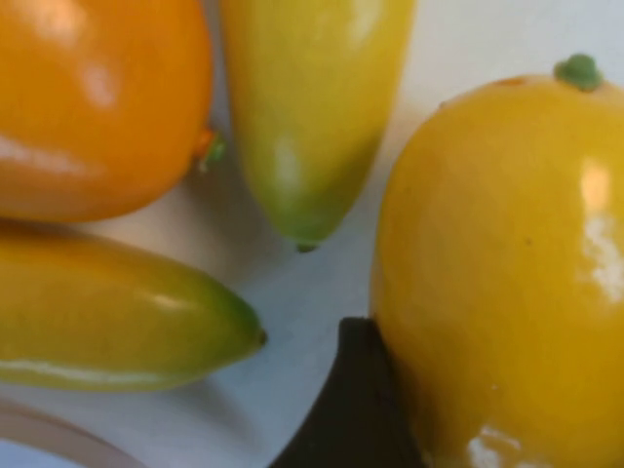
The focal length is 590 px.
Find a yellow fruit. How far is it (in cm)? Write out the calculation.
Pixel: (102, 316)
Opposite edges: (119, 390), (135, 249)
Span in the image = √((135 − 119)² + (390 − 249)²) = 142 px
Physical span ≈ 3.1 cm
Depth = focal length × physical span / span in the image = 590 × 3.1 / 142 = 12.9 cm
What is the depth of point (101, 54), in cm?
9.1
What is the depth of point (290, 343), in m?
0.157
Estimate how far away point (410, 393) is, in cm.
9.7
